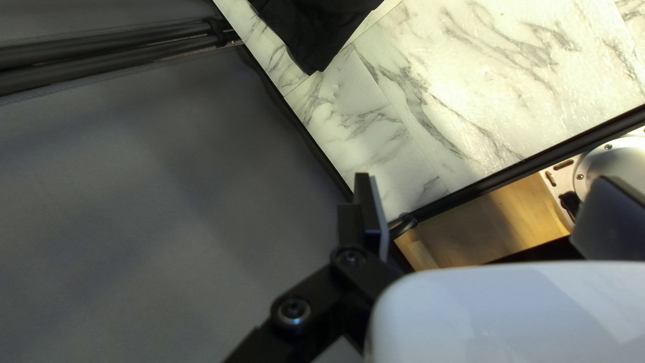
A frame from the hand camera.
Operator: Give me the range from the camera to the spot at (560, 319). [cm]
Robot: Its depth is about 7.1 centimeters.
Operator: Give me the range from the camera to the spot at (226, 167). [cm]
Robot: Its depth is about 51.7 centimeters.
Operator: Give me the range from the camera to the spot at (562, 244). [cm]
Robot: Its depth is about 62.7 centimeters.
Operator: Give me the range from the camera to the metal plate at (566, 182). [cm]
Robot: Its depth is about 57.9 centimeters.
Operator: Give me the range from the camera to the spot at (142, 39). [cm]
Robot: Its depth is about 49.9 centimeters.
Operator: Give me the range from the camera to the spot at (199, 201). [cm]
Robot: Its depth is about 45.5 centimeters.
